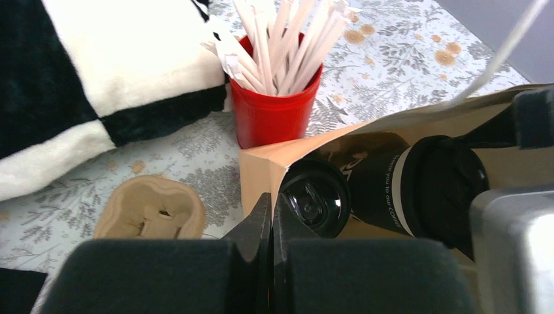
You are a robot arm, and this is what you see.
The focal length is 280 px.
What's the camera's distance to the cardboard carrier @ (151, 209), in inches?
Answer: Looks like 13.5 in.
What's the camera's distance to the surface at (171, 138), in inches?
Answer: Looks like 16.8 in.
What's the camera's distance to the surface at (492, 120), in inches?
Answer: Looks like 5.9 in.
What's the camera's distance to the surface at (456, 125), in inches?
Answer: Looks like 8.5 in.
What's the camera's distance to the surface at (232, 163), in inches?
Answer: Looks like 16.4 in.
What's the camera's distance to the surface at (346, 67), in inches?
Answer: Looks like 20.4 in.
